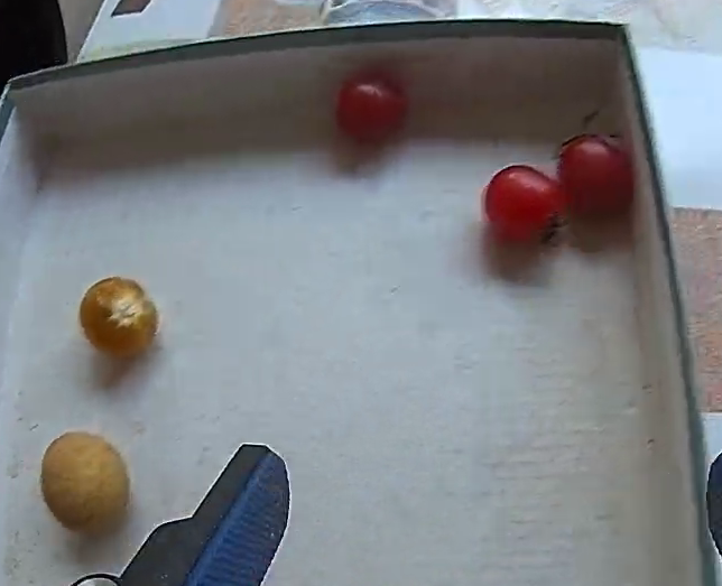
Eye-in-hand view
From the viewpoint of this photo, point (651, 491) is 0.164 m away.
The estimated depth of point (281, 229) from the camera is 0.210 m.
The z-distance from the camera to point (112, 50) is 0.262 m.
